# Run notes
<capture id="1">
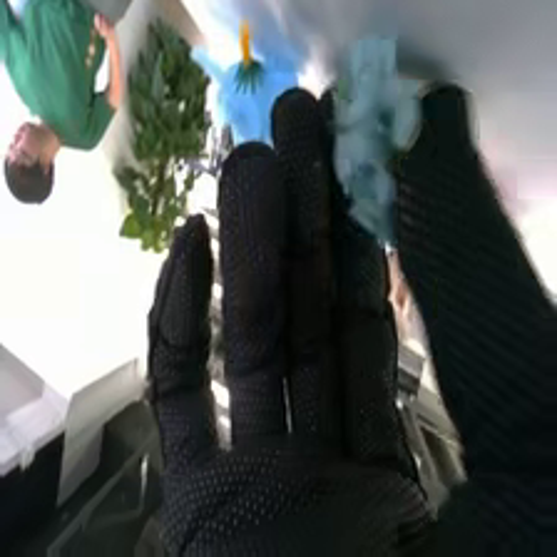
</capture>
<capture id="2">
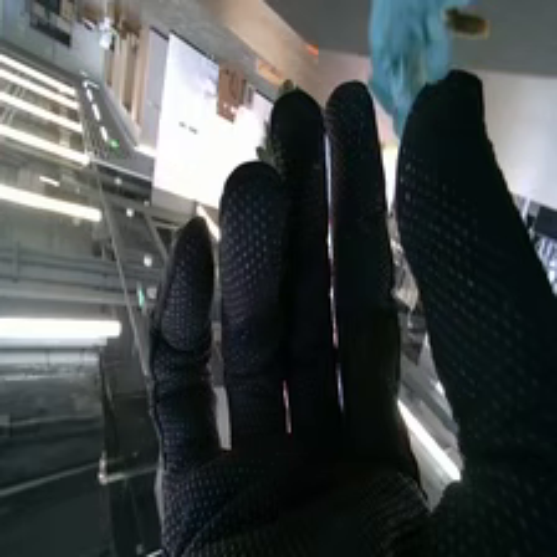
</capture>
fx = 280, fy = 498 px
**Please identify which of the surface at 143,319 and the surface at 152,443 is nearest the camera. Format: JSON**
{"estimate": "surface at 152,443"}

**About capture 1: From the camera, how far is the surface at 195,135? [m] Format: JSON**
{"estimate_m": 2.89}

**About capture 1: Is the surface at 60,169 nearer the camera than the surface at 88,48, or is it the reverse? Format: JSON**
{"estimate": "surface at 88,48"}

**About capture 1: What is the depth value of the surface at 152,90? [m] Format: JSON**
{"estimate_m": 2.63}

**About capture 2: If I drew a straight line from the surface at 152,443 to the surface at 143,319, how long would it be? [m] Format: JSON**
{"estimate_m": 1.18}

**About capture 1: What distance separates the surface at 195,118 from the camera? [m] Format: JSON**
{"estimate_m": 2.88}

